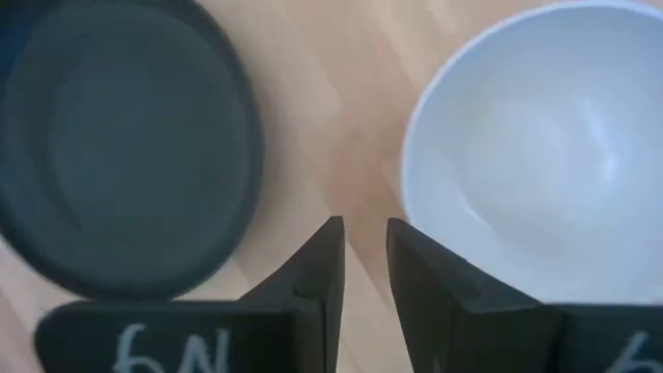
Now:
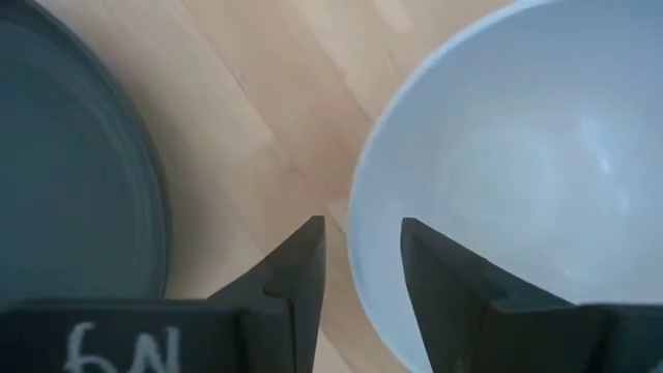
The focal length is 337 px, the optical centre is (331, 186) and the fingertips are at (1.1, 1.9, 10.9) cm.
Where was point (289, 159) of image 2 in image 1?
[354, 125]
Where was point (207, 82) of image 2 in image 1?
[297, 60]
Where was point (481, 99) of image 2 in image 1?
[506, 86]
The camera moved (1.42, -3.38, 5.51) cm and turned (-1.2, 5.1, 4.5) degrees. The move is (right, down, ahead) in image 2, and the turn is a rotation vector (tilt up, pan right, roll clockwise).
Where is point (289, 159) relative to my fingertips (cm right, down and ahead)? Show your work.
In image 1: (354, 125)
Lens distortion: small
Without the rotation = (354, 125) rotated by (1.2, -5.1, -4.5) degrees = (319, 117)
Shift in y = 117 − 159 = -42 px
Pixels from centre = 117 − 186 = -69 px
Depth = (focal length × move down − pixels from centre × move ahead) ÷ shift = (337 × (-3.38) − (-69) × 5.51) ÷ (-42) = (-1139.06 − (-380.19)) ÷ (-42) = -758.87 ÷ (-42) = 18.1 cm
Right of the camera = (x − centre x) × depth ÷ focal length = (289 − 331) × 18.1 ÷ 337 = -2.3 cm
Down from the camera = (y − centre y) × depth ÷ focal length = (159 − 186) × 18.1 ÷ 337 = -1.5 cm
Offset = (right, down, depth) − fingertips = (-2.3, -1.5, 18.1) − (1.1, 1.9, 10.9) = (-3.4, -3.4, 7.2) cm
Is that point where the fingertips would close? no
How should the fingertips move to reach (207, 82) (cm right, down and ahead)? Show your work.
In image 1: (297, 60)
Lens distortion: small
Without the rotation = (297, 60) rotated by (1.2, -5.1, -4.5) degrees = (256, 54)
Shift in x = 256 − 207 = 49 px
Pixels from centre = 256 − 331 = -75 px
Depth = (focal length × move right − pixels from centre × move ahead) ÷ shift = (337 × 1.42 − (-75) × 5.51) ÷ 49 = (478.54 − (-413.25)) ÷ 49 = 891.79 ÷ 49 = 18.2 cm
Right of the camera = (x − centre x) × depth ÷ focal length = (207 − 331) × 18.2 ÷ 337 = -6.7 cm
Down from the camera = (y − centre y) × depth ÷ focal length = (82 − 186) × 18.2 ÷ 337 = -5.6 cm
Offset = (right, down, depth) − fingertips = (-6.7, -5.6, 18.2) − (1.1, 1.9, 10.9) = (-7.8, -7.5, 7.3) cm
Is that point where the fingertips would close? no
